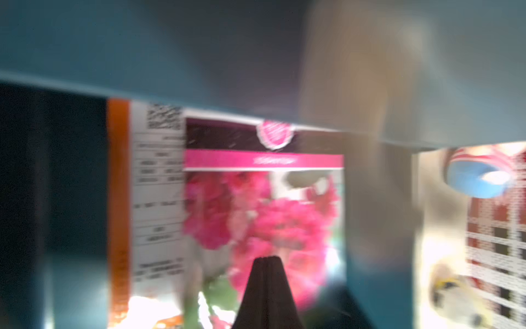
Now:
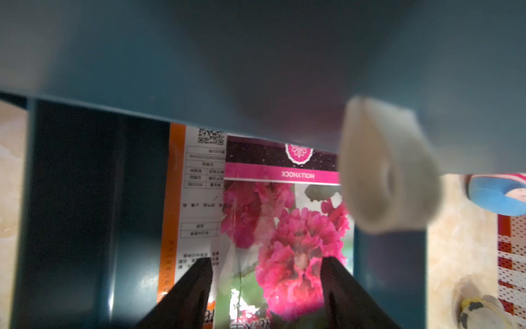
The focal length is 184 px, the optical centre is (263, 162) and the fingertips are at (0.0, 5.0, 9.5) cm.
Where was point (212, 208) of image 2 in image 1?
[173, 206]
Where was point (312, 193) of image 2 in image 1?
[293, 180]
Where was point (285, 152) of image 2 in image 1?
[257, 136]
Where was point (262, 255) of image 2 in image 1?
[235, 254]
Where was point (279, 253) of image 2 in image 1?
[255, 250]
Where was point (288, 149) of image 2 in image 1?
[261, 131]
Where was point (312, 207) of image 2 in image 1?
[292, 195]
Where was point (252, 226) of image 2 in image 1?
[222, 223]
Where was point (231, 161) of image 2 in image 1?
[192, 148]
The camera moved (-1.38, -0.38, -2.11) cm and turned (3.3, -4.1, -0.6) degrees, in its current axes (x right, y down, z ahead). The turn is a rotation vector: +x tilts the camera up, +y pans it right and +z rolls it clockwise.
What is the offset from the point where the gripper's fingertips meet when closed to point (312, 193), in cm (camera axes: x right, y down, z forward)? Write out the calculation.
Same point in image 1: (293, 180)
Lens distortion: small
With the camera's turn undone = (293, 180) rotated by (-3.3, 4.1, 0.6) degrees = (307, 192)
Parallax in x = 307 - 312 = -5 px, too small to triangulate
Depth: about 15.2 cm
Right of the camera: about 4.1 cm
Down from the camera: about 2.4 cm
From the fingertips = (right, down, depth) - fingertips = (4.1, 2.4, 15.2) - (0.0, 5.0, 9.5) = (4.1, -2.6, 5.7) cm
If I closed now, would that point be between the fingertips? no
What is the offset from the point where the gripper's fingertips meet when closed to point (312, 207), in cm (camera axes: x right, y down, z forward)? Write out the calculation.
Same point in image 1: (292, 195)
Lens distortion: small, but non-square pixels can throw off triangulation
Depth: about 15.0 cm
Right of the camera: about 4.0 cm
Down from the camera: about 3.4 cm
From the fingertips = (right, down, depth) - fingertips = (4.0, 3.4, 15.0) - (0.0, 5.0, 9.5) = (4.0, -1.6, 5.5) cm
If I closed now, would that point be between the fingertips? no
